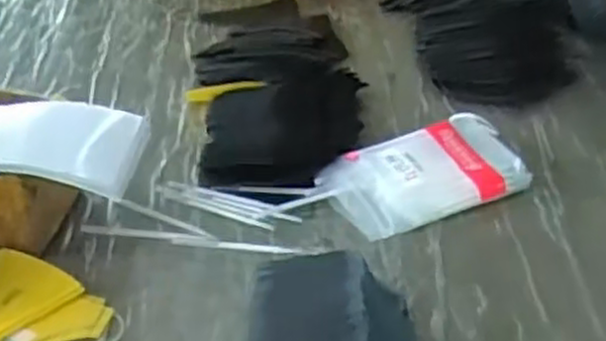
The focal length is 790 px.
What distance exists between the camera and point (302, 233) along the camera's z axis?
0.659m

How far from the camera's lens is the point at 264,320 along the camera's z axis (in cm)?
51.2

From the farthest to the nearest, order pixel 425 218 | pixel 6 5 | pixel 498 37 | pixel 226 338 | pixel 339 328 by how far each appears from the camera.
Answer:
pixel 6 5 > pixel 498 37 > pixel 425 218 > pixel 226 338 > pixel 339 328

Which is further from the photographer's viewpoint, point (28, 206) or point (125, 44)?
point (125, 44)

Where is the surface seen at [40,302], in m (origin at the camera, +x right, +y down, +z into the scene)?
(-0.197, 0.099, 0.582)

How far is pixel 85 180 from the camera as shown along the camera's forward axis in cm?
60.2

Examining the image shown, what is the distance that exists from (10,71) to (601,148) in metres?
0.631

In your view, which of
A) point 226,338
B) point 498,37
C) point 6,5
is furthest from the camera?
point 6,5

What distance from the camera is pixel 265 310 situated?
1.706ft

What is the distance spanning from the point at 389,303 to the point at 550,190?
23.4 centimetres

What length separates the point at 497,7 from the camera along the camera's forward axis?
91.8cm

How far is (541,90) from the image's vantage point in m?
0.833

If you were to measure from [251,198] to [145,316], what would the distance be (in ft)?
0.508

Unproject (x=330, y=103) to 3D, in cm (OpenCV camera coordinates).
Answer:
(2.6, -6.5, 77.1)

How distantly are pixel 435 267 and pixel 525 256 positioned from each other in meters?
0.074

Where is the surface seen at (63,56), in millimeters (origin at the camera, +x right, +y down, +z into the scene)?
(-277, -131, 908)

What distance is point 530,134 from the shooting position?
77.6 cm

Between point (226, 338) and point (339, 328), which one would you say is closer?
point (339, 328)

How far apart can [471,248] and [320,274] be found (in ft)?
0.529

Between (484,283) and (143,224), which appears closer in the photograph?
(484,283)

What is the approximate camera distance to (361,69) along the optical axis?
0.869 m

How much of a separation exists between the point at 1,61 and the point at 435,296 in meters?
0.585

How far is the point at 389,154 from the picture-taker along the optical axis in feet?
2.303
